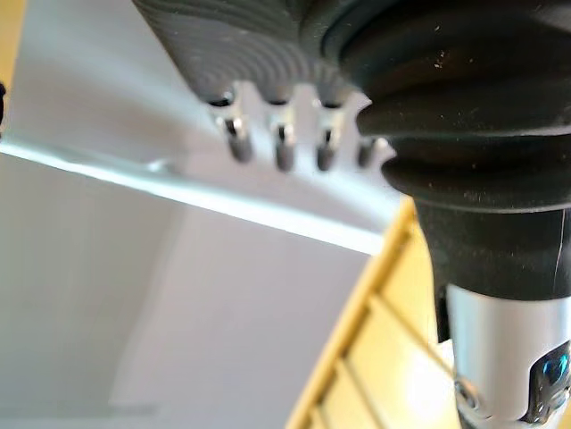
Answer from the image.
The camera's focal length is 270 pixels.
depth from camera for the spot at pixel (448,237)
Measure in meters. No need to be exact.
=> 0.08 m.
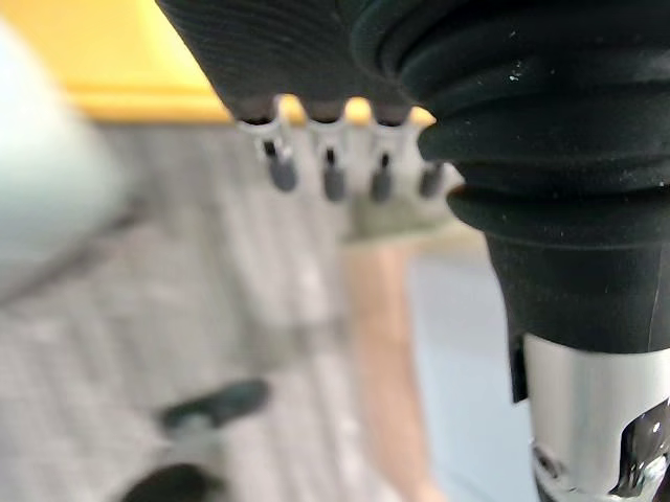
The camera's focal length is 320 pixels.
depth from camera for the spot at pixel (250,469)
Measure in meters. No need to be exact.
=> 0.63 m.
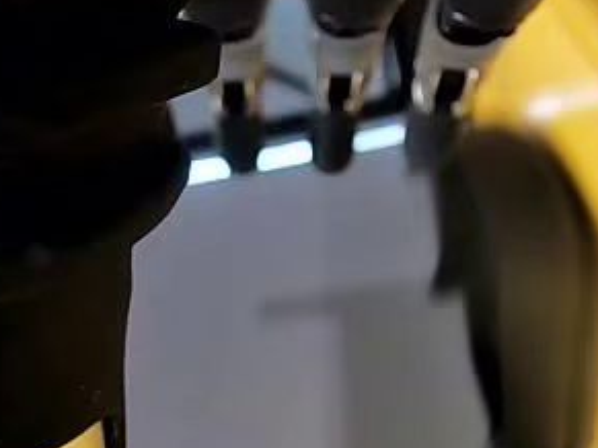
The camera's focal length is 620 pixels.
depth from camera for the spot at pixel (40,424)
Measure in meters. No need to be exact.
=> 0.07 m.
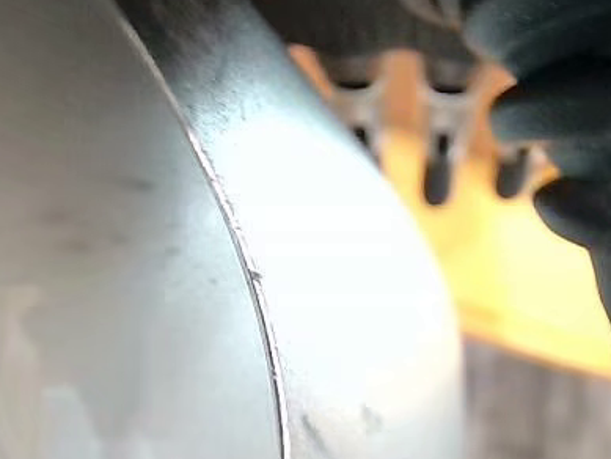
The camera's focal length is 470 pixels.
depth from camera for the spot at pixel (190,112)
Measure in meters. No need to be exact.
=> 0.06 m.
